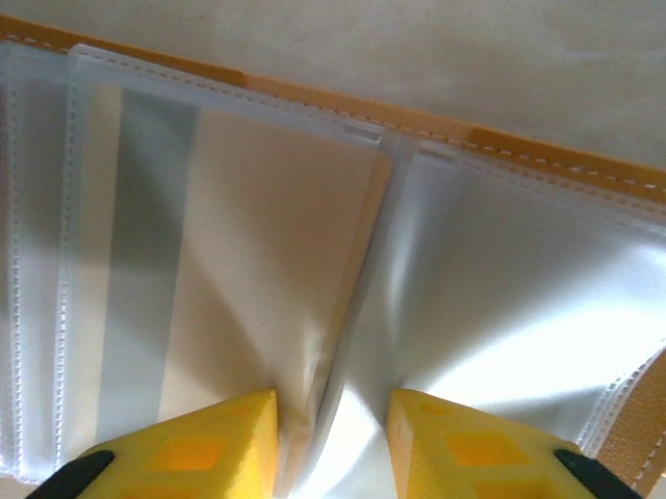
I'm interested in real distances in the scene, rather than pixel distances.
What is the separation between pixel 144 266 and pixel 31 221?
0.083 ft

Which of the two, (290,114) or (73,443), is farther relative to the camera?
(73,443)

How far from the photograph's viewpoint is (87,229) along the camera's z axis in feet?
0.275

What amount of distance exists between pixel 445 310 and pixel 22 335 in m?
0.093

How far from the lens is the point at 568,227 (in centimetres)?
7.5

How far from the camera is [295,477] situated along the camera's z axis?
0.315 feet

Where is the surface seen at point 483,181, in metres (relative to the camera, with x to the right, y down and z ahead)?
(0.027, -0.013, 0.074)

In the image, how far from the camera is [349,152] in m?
0.076

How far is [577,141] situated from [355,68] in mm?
44

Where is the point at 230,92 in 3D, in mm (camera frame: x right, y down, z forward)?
(-19, -30, 76)

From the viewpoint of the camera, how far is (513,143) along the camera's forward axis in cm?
7.5

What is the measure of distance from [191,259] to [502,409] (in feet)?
0.236

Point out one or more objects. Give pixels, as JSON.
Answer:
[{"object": "clear sleeves", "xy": [260, 229]}]

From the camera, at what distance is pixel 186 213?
8.2 centimetres

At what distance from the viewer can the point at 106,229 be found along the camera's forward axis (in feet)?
0.274

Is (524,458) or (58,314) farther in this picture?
(58,314)

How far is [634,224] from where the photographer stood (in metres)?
0.074
